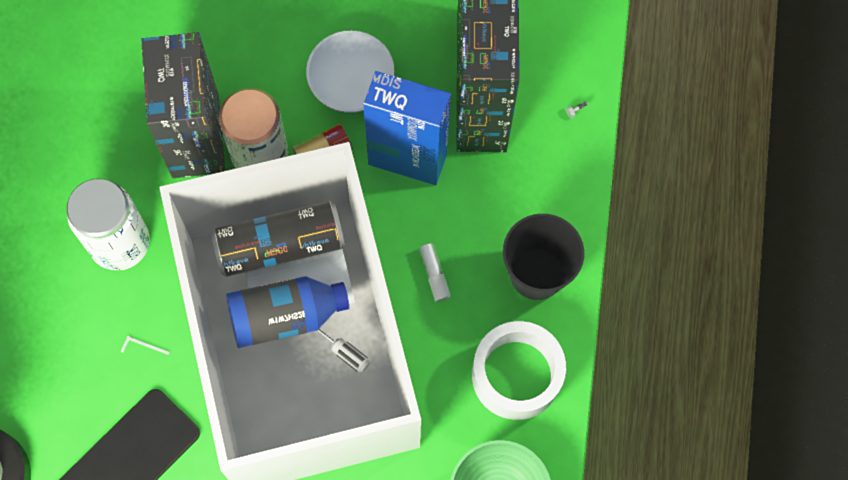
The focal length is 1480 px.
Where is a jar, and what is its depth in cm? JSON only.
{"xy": [107, 224], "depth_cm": 154.7}
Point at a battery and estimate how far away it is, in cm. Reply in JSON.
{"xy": [434, 273], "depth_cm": 164.9}
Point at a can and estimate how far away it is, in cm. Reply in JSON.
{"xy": [252, 127], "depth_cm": 158.8}
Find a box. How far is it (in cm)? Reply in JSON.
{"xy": [486, 73], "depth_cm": 151.2}
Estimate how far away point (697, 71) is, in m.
2.466
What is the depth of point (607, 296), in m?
2.350
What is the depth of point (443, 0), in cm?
176.8
